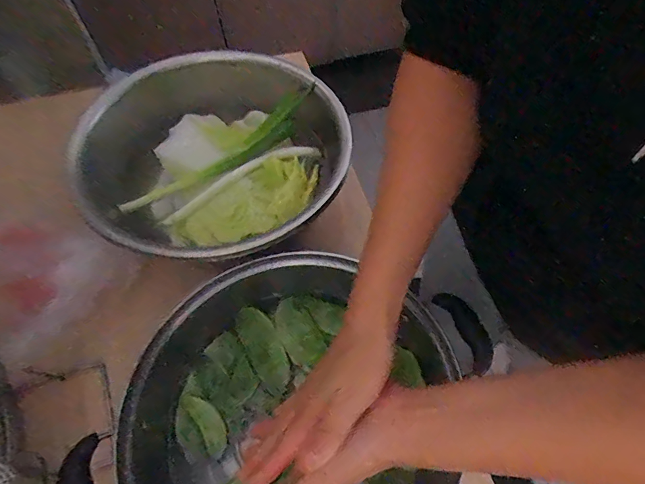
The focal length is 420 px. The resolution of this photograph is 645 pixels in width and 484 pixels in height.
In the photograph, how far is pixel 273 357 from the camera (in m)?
0.413

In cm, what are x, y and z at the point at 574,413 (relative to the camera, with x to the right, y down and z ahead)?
(14.3, 9.7, 22.5)

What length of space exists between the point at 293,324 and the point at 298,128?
0.236 metres

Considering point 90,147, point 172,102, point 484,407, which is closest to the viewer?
point 484,407

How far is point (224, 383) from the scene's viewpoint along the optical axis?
1.318ft

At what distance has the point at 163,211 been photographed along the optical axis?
49.7cm

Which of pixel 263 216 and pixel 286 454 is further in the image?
pixel 263 216

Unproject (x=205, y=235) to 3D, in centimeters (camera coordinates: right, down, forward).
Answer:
(-12.8, -0.8, 48.0)

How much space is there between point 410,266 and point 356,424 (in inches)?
4.39

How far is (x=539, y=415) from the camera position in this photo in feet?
0.776

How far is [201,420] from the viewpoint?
1.260ft

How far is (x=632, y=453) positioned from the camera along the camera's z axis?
0.645 feet

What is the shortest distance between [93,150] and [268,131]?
0.630 feet

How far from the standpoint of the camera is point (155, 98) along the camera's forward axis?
52.1cm

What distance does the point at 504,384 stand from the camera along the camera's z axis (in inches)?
10.11

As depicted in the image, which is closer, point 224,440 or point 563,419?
point 563,419

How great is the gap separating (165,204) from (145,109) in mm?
117

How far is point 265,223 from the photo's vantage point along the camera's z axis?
0.485 metres

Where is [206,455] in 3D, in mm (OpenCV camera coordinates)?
(-98, 183, 370)

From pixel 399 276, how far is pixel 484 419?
10.6 centimetres

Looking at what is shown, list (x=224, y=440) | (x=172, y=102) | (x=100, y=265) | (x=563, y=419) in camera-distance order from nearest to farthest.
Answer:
1. (x=563, y=419)
2. (x=224, y=440)
3. (x=100, y=265)
4. (x=172, y=102)

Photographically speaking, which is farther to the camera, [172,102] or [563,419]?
[172,102]

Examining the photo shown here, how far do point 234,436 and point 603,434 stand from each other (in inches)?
11.45
